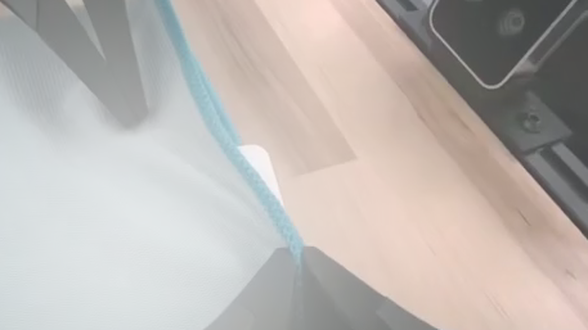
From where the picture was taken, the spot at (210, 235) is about 0.113 m away.
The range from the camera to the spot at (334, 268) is 0.089 m.
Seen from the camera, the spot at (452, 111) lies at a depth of 0.164 m.
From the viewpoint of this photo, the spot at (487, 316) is 0.116 m away.
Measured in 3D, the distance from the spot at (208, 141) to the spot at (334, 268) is 0.061 m.
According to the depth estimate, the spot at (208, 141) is 0.130 m from the camera.
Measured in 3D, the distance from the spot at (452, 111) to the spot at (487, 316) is 0.078 m.
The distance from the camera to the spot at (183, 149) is 0.128 m.
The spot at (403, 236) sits 0.127 m from the camera.
